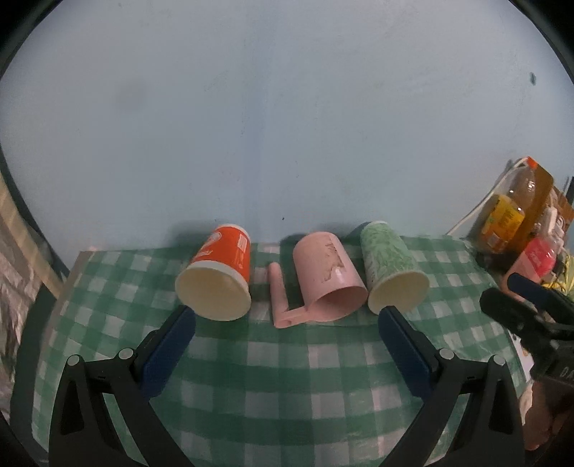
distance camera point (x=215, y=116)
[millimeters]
about 217 millimeters
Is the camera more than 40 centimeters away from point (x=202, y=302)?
nope
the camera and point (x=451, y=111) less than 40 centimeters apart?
yep
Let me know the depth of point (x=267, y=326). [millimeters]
about 254 millimeters
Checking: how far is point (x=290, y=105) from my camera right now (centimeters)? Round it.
about 22 centimeters
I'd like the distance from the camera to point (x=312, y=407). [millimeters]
about 184 millimeters
